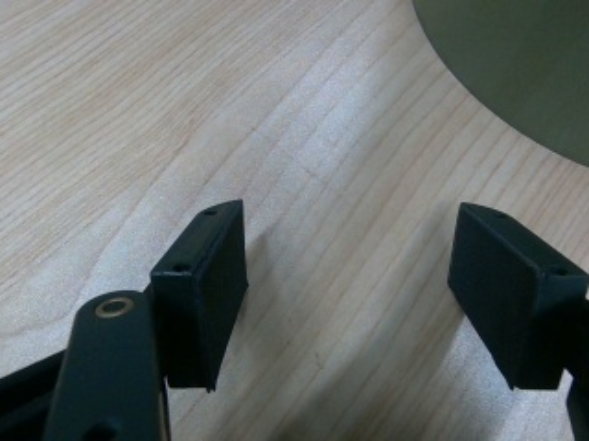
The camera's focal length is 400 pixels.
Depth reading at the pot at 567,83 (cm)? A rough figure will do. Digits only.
11

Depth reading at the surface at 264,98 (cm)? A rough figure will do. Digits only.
13

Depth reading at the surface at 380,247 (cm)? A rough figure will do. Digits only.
11

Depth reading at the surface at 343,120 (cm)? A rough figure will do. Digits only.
12

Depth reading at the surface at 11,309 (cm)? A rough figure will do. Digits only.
11

